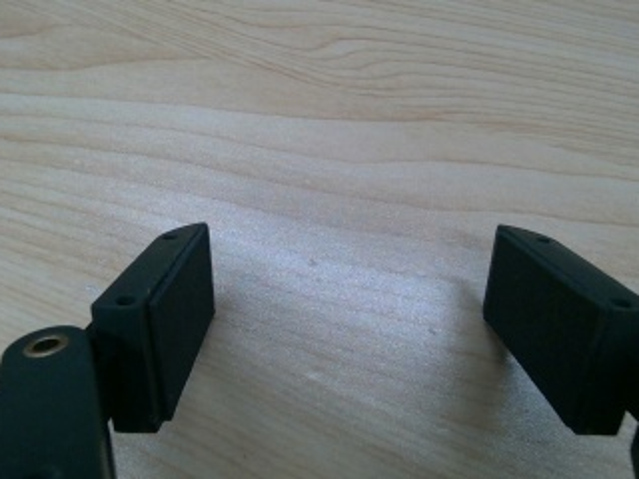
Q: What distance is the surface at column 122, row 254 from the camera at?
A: About 11.1 cm.
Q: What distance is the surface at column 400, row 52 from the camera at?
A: About 14.8 cm.
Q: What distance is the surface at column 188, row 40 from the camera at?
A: About 15.0 cm.
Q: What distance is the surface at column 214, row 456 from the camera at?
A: About 8.9 cm.
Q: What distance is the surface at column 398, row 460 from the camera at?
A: About 9.0 cm.
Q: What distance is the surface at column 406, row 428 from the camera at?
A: About 9.3 cm.
